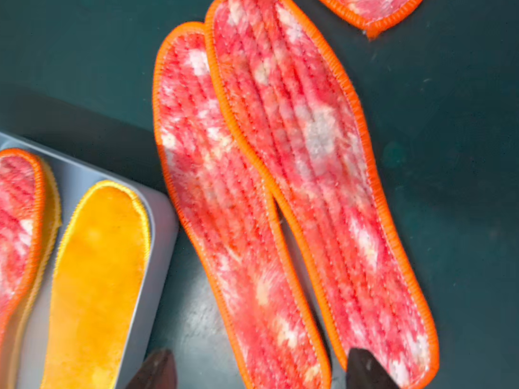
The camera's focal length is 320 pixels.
The axial distance from the jaws to the slanted yellow insole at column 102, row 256 is twelve centimetres.
With respect to the fingers, the slanted yellow insole is located on the left.
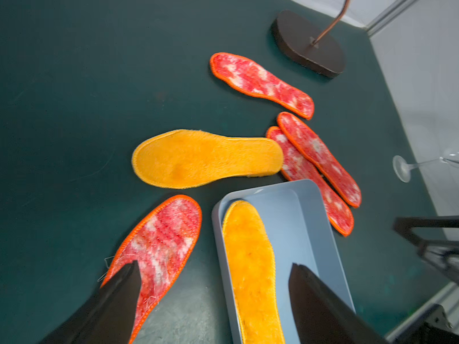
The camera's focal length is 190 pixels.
The axial distance from the jaws to the red-and-white insole at column 248, row 78 is thirty-three centimetres.
With respect to the fingers, the crosswise yellow insole at column 250, row 254 is located on the right.
